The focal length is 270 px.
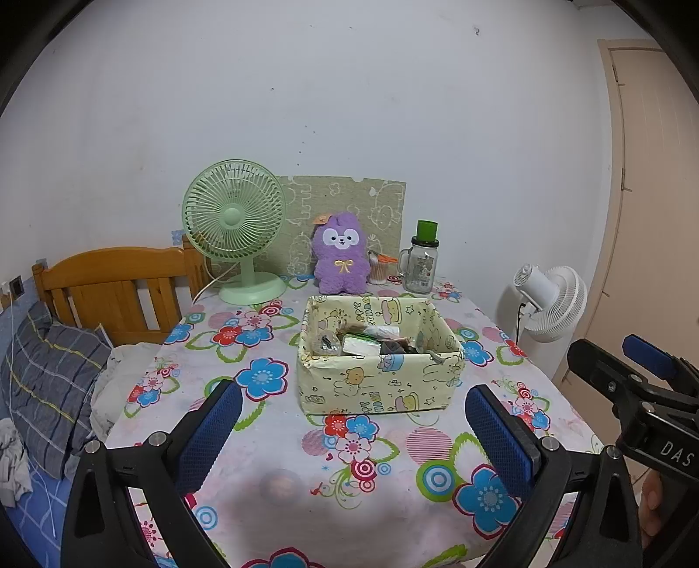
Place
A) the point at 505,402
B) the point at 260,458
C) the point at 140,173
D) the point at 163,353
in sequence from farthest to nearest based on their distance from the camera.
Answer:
1. the point at 140,173
2. the point at 163,353
3. the point at 505,402
4. the point at 260,458

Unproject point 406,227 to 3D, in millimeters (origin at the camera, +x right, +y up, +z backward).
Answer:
(158, 229, -757)

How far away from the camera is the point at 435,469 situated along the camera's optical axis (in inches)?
10.01

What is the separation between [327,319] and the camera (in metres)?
0.42

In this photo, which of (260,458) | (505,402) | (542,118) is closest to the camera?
(260,458)

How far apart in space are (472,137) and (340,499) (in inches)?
35.83

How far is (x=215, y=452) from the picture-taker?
0.08 meters

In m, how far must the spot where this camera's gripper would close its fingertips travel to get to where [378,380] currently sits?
0.17

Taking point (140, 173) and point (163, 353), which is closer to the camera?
point (163, 353)

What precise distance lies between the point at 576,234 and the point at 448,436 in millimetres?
1124

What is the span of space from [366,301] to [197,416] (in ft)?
1.16

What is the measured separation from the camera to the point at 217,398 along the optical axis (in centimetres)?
8.8

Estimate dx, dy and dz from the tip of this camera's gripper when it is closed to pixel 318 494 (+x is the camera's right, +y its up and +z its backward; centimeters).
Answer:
(-3.5, -15.9, -9.4)

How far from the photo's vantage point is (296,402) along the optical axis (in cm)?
34.2

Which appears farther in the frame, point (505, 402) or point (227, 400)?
point (505, 402)

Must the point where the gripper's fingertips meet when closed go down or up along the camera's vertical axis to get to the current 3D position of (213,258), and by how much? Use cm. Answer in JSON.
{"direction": "up", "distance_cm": 13.4}

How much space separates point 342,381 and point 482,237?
0.75 m

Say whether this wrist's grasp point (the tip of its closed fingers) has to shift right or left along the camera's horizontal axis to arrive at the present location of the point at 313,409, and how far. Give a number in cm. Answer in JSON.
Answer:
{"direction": "left", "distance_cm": 4.7}

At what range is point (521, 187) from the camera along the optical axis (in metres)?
0.73

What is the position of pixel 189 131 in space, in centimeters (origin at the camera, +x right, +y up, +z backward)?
(-44.9, 48.0, -52.5)

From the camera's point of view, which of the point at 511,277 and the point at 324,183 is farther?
the point at 511,277

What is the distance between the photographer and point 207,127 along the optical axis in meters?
0.53

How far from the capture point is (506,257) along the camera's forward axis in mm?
848

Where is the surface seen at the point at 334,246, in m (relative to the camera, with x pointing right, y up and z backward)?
(-0.043, 0.145, -0.646)

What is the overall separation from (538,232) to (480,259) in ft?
0.99

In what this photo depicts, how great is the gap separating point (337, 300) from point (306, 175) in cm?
42.8

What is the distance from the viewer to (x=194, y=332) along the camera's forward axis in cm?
47.0
